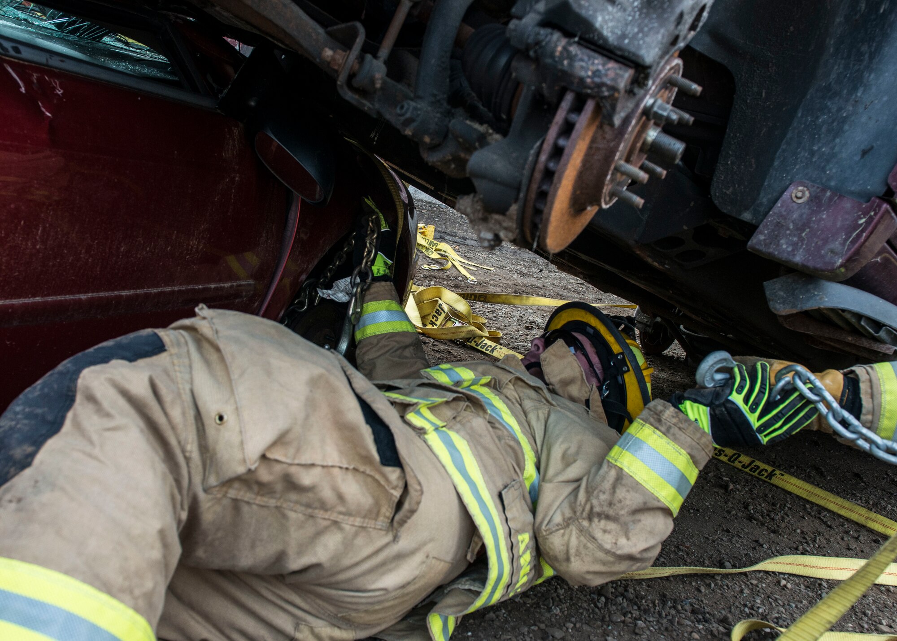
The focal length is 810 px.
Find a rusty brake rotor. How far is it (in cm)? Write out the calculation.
Location: (600, 159)
Edges: (523, 233), (686, 80)
Size in pixels = sqrt((686 - 523)**2 + (233 - 80)**2) = 224 px
Actual size ~ 27.4 cm
Depth = focal length * actual size / size in pixels = 810 * 27.4 / 224 = 99.1 cm
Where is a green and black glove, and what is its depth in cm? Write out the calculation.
Location: (745, 407)
Edges: (670, 402), (817, 411)
Size in pixels = sqrt((817 - 670)**2 + (411 - 402)**2) = 147 px
Actual size ~ 22.9 cm
Depth = focal length * actual size / size in pixels = 810 * 22.9 / 147 = 126.2 cm
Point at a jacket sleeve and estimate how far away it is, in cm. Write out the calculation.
Location: (613, 492)
Edges: (549, 564), (683, 415)
Size in pixels = sqrt((683 - 549)**2 + (564 - 415)**2) = 200 px
Actual size ~ 29.1 cm
Depth = focal length * actual size / size in pixels = 810 * 29.1 / 200 = 117.9 cm
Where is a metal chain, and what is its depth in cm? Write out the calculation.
Location: (359, 280)
Edges: (341, 352), (376, 214)
Size in pixels = sqrt((376 - 341)**2 + (352 - 214)**2) = 142 px
Actual size ~ 28.9 cm
Depth = focal length * actual size / size in pixels = 810 * 28.9 / 142 = 164.9 cm
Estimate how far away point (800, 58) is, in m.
1.156
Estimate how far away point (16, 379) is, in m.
1.117
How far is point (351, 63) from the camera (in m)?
1.093
